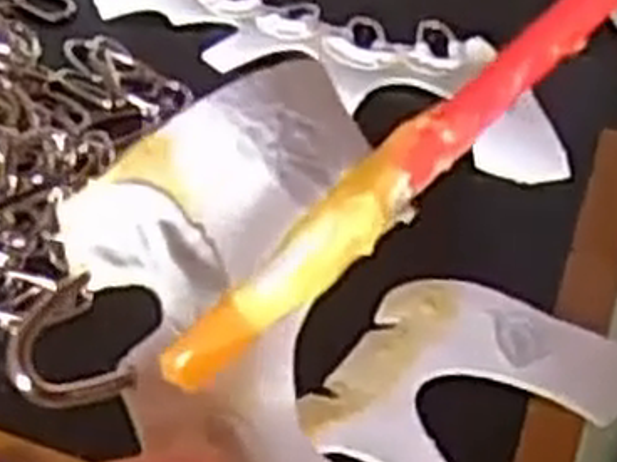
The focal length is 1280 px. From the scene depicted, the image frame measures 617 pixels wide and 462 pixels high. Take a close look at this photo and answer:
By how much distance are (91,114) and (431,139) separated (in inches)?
14.37

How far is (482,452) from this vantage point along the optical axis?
1.394ft

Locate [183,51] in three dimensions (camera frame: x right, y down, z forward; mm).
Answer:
(-56, -81, 577)

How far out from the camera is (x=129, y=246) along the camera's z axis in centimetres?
19.9

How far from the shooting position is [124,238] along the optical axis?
19.9cm

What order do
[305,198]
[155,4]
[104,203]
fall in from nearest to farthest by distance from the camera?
[104,203], [305,198], [155,4]

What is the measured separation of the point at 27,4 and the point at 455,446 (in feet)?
0.983

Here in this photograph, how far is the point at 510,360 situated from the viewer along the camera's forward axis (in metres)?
0.447

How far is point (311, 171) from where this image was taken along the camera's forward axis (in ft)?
0.749

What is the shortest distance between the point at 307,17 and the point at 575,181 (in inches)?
5.77

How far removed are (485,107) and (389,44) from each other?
40.9 cm

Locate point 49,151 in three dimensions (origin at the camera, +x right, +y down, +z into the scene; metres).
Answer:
(-0.101, -0.031, 0.496)

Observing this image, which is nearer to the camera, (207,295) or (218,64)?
(207,295)

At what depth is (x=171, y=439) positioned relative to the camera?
19.4 centimetres

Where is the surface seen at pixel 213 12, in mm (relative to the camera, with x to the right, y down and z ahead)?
(-44, -102, 596)

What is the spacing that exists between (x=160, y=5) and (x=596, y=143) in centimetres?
20.8

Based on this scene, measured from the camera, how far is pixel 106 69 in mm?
549

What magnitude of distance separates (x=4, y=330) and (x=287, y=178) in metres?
0.249

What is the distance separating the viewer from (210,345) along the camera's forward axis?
182mm

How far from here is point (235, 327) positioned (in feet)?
0.598

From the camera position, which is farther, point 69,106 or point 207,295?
point 69,106

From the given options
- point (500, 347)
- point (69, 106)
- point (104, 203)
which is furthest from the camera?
point (69, 106)

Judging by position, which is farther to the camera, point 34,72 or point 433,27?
point 433,27
